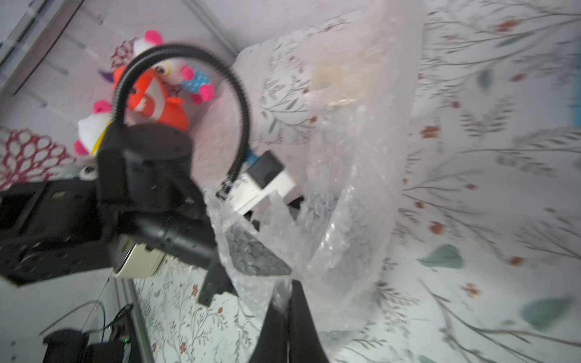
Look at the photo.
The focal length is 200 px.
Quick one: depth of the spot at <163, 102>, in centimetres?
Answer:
About 53.5 cm.
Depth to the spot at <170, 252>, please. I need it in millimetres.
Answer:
That's 208 mm.
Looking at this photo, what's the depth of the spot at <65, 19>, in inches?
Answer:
About 17.8 in from the camera.
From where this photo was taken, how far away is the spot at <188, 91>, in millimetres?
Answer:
Looks like 615 mm.
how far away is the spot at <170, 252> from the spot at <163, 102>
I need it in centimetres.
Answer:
approx 46.5 cm
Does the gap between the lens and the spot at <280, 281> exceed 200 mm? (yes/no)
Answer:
No
